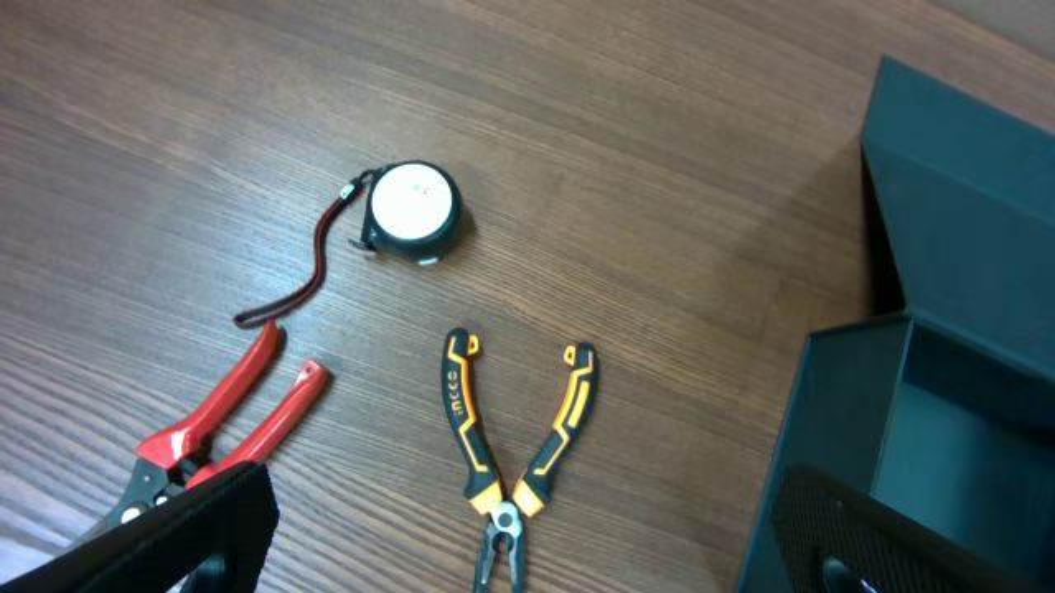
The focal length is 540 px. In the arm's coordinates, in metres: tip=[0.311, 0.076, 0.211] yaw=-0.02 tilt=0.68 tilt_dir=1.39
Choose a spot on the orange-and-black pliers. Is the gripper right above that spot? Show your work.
Orange-and-black pliers: at (485, 493)
Going straight down, the gripper lands at: (476, 439)
Offset right in the picture ≈ 0.006 m
Offset up in the picture ≈ -0.029 m
Picture right, in the arm's axes = (cos(yaw), sin(yaw)) = (cos(-0.02), sin(-0.02)) = (1.000, -0.020)
Picture up, in the arm's axes = (-sin(yaw), cos(yaw)) = (0.020, 1.000)
Move = offset right × picture right + offset up × picture up = 0.006 × (1.000, -0.020) + (-0.029) × (0.020, 1.000) = (0.005, -0.029) m
New position = tip + move = (0.311, 0.076) + (0.005, -0.029) = (0.316, 0.047) m
Length of the move = √(0.005² + (-0.029)²) = 0.029 m
Lined up (within 0.02 m)? 0.029 ≥ 0.02, so no
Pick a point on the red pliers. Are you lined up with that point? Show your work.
Red pliers: at (173, 466)
Going straight down, the gripper lands at: (476, 439)
Offset right in the picture ≈ -0.157 m
Offset up in the picture ≈ -0.016 m
Picture right, in the arm's axes = (cos(yaw), sin(yaw)) = (cos(-0.02), sin(-0.02)) = (1.000, -0.020)
Picture up, in the arm's axes = (-sin(yaw), cos(yaw)) = (0.020, 1.000)
Move = offset right × picture right + offset up × picture up = -0.157 × (1.000, -0.020) + (-0.016) × (0.020, 1.000) = (-0.157, -0.013) m
New position = tip + move = (0.311, 0.076) + (-0.157, -0.013) = (0.154, 0.063) m
Length of the move = √((-0.157)² + (-0.013)²) = 0.158 m
Lined up (within 0.02 m)? 0.158 ≥ 0.02, so no
